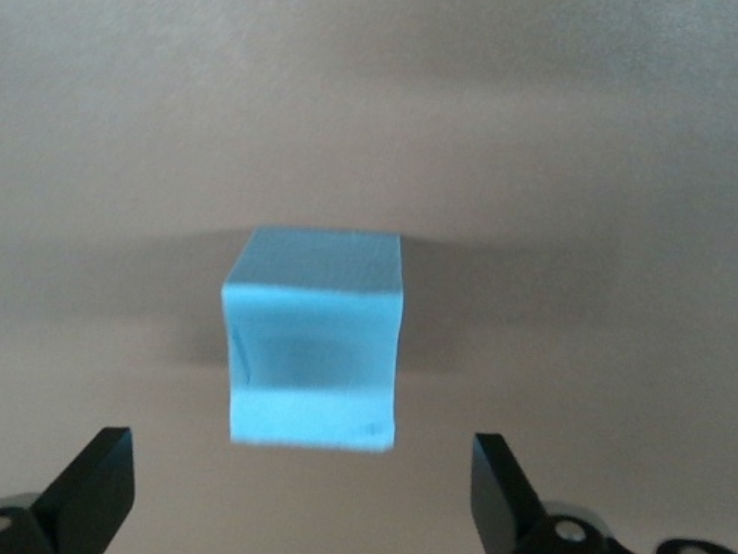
> What's the minimum gripper opening that fits around the blue block located at (x=311, y=338)? Roughly is fine.
5 centimeters
> What distance separates the blue block located at (x=311, y=338) from the camera? Roughly is fine.
18 centimeters
> The blue block located at (x=311, y=338) length? Roughly is fine.
8 centimeters
